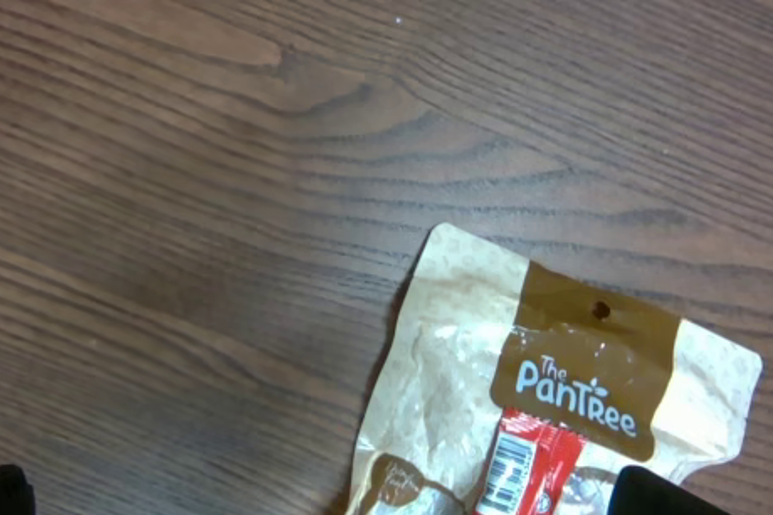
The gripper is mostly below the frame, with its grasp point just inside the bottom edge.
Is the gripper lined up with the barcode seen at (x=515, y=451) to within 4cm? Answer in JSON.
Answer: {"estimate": false}
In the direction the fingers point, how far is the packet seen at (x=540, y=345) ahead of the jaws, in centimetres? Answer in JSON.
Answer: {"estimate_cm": 11.9}
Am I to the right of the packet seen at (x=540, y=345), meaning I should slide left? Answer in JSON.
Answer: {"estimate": false}
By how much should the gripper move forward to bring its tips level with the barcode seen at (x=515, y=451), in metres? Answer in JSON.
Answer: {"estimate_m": 0.092}
